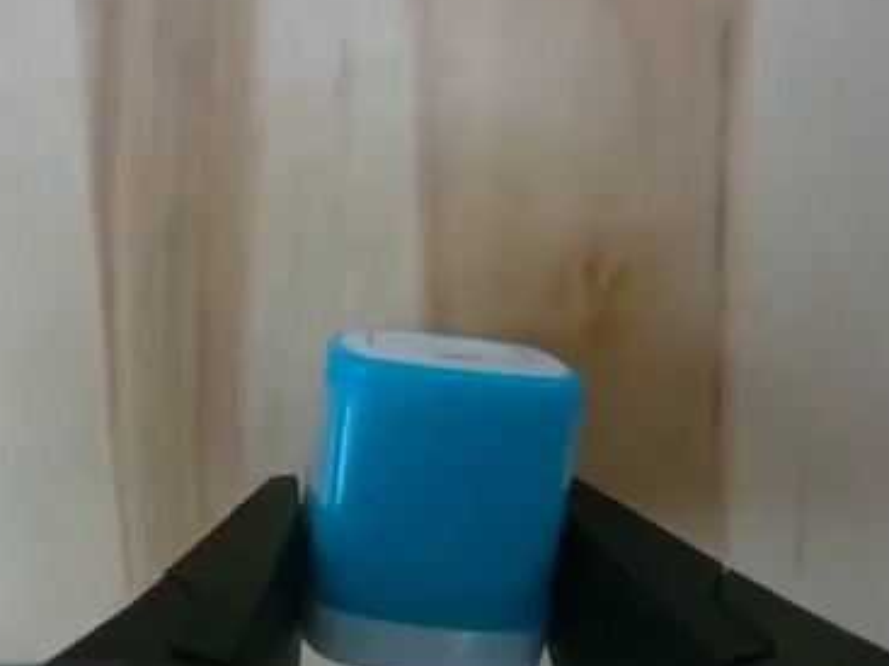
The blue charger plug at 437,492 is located 32 mm from the end effector's fingertips.
